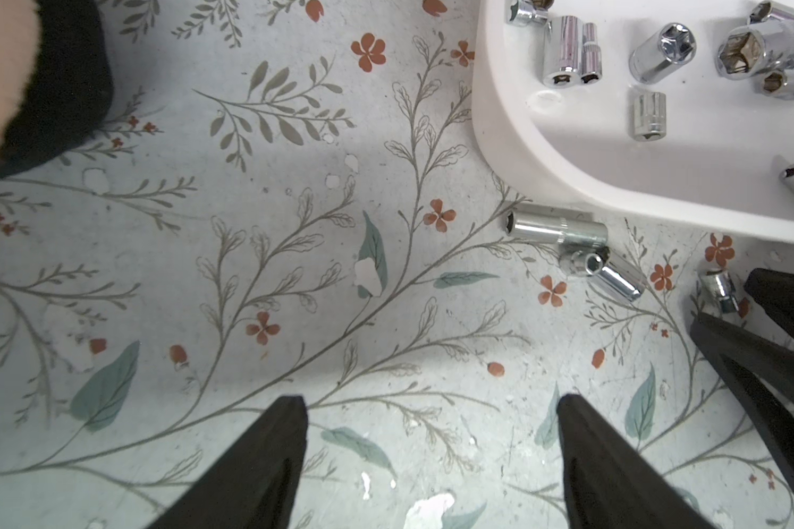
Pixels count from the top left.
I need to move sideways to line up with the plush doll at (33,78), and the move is 4.4 inches to the left.
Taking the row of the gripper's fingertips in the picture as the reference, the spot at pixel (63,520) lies below it.
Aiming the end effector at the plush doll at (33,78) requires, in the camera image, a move up.
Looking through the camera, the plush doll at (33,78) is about 3.8 inches away.
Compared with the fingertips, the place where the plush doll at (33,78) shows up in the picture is higher.
